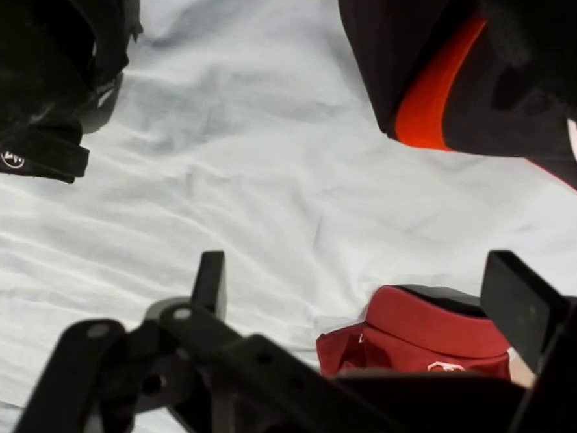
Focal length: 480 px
### Seen from the camera, which is farther off, pixel (x=19, y=30) or pixel (x=387, y=199)? Answer in a sentence.
Of pixel (x=19, y=30) and pixel (x=387, y=199), the one sitting further away is pixel (x=387, y=199).

### What distance is pixel (x=539, y=354) from the camera at? Answer in a sentence.
The distance from the camera to pixel (x=539, y=354) comes out to 13.1 centimetres.

### Is the separation between pixel (x=48, y=301) and the camera under 90 centimetres? (Y/N)
Y

### distance camera pixel (x=201, y=73)
Answer in a sentence.
Along the camera's viewing axis, pixel (x=201, y=73) is 29.7 centimetres out.

